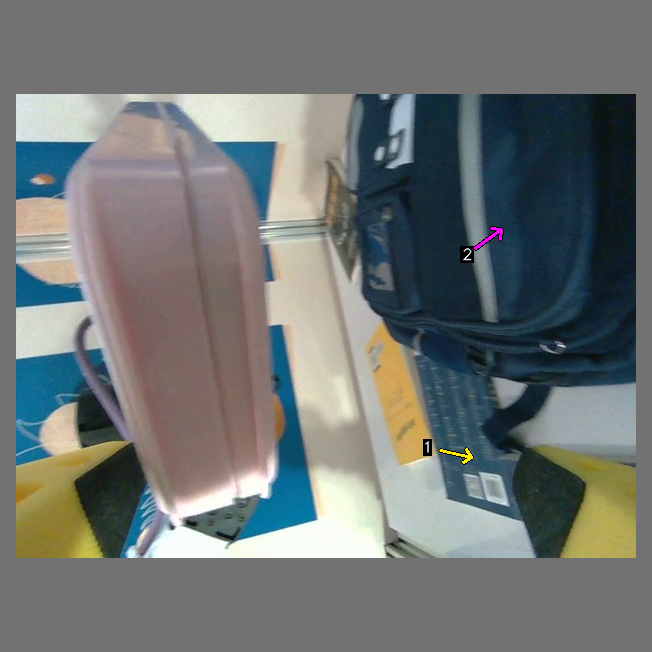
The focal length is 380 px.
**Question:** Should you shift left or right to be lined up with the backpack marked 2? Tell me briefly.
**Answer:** Should be right.

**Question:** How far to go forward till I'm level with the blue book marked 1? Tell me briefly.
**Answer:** Roughly 24.2 cm ahead of the tips.

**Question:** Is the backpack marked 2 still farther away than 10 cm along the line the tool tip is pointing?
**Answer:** yes

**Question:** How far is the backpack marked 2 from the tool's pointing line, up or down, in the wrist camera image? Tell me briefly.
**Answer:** 2.5 cm up in the tool frame.

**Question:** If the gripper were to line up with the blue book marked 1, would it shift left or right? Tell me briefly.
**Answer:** Confirmed: right.

